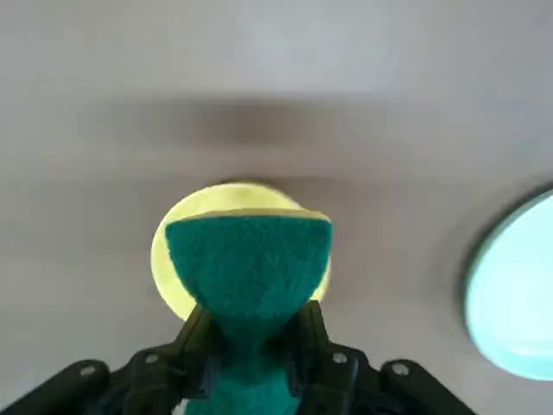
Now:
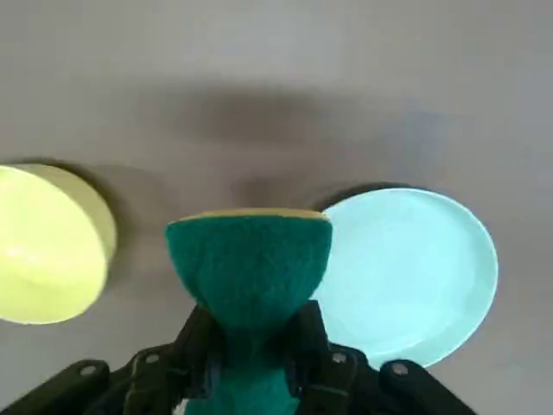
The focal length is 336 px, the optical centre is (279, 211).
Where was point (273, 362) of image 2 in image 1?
moved
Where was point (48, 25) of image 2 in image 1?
[266, 42]
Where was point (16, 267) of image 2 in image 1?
hidden
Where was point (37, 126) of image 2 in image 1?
[243, 143]
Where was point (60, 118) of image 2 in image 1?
[265, 133]
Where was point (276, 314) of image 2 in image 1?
moved
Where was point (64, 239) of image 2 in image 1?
hidden
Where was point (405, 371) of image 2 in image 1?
on the gripper
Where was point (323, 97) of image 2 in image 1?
[538, 84]
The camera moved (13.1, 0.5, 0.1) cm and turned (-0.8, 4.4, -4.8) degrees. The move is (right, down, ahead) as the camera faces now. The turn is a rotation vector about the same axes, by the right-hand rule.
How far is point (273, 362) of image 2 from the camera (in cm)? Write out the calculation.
Same point in image 1: it moved, so can't triangulate
Estimated depth: about 12.2 cm
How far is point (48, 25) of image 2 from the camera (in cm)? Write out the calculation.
Same point in image 1: (266, 42)
Lens distortion: small
Corrected for the turn = (266, 42) rotated by (0.8, -4.4, 4.8) degrees = (254, 34)
Shift in x = 254 - 48 = 206 px
Pixels from centre = 254 - 279 = -25 px
Depth = (focal length * move right - pixels from centre * move ahead) / shift = (336 * 13.1 - (-25) * 0.1) / 206 = (4401.6 - (-2.5)) / 206 = 4404.1 / 206 = 21.4 cm
